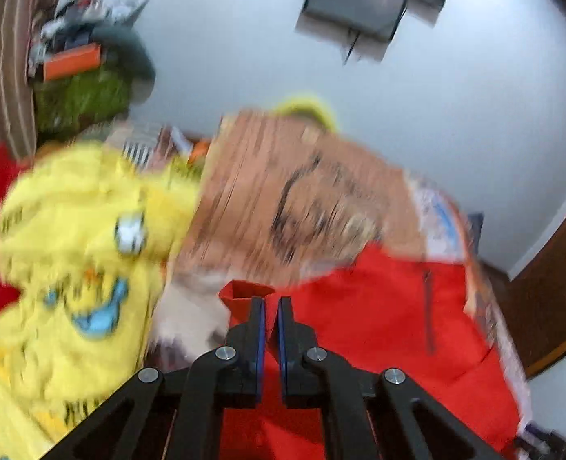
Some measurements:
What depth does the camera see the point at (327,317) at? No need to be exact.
Roughly 33 cm

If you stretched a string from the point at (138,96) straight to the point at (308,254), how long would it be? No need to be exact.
Roughly 140 cm

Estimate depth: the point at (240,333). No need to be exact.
Roughly 9 cm

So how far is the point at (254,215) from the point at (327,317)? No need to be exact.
Roughly 17 cm

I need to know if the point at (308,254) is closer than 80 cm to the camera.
Yes

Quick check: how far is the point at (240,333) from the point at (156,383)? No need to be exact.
Roughly 4 cm

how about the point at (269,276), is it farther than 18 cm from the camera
Yes

